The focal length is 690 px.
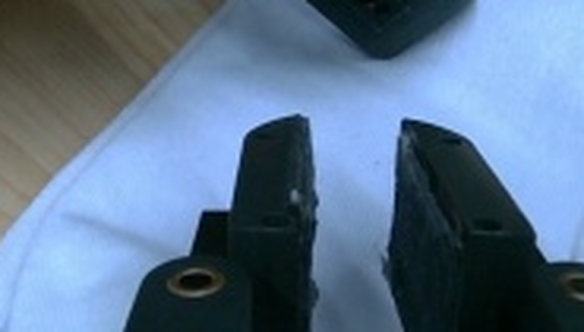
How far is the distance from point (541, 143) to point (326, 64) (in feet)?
0.169

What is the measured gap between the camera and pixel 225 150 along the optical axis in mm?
141

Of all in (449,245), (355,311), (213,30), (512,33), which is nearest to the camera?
(449,245)

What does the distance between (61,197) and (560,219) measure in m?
0.092

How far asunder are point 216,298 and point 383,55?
0.091 meters

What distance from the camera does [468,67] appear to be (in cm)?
14.1

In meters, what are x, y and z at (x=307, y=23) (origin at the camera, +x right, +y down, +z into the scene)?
(0.004, -0.034, 0.163)

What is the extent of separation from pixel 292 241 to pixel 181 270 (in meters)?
0.012

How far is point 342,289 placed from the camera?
0.116m

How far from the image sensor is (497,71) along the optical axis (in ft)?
0.455

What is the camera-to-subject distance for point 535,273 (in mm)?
73

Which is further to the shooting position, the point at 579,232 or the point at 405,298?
the point at 579,232

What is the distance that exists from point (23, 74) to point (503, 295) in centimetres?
12.7

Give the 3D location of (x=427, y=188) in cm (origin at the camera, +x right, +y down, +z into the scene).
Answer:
(1.7, 0.3, 8.6)

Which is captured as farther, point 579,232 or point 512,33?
point 512,33

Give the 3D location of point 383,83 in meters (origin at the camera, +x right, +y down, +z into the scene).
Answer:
(0.020, -0.018, 0.148)

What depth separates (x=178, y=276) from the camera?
72mm

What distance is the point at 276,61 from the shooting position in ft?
0.520

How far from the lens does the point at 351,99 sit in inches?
5.83

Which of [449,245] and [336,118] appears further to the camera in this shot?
[336,118]

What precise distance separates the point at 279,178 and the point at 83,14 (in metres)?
0.106

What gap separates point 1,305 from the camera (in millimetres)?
115

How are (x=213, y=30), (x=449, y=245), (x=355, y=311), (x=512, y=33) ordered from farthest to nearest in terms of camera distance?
(x=213, y=30)
(x=512, y=33)
(x=355, y=311)
(x=449, y=245)
